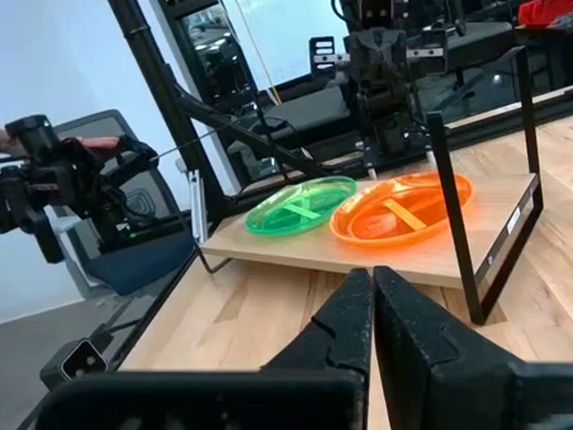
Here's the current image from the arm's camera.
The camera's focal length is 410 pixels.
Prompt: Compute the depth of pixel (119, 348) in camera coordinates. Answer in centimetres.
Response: 49.9 centimetres

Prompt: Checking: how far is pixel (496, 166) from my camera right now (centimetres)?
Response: 57.6 centimetres

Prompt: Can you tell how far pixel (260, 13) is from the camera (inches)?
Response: 117.0 inches

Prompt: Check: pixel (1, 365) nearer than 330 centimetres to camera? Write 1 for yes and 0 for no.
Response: 1

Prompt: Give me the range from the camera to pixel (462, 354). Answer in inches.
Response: 2.3 inches

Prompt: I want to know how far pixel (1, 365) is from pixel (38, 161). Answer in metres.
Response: 2.311 metres

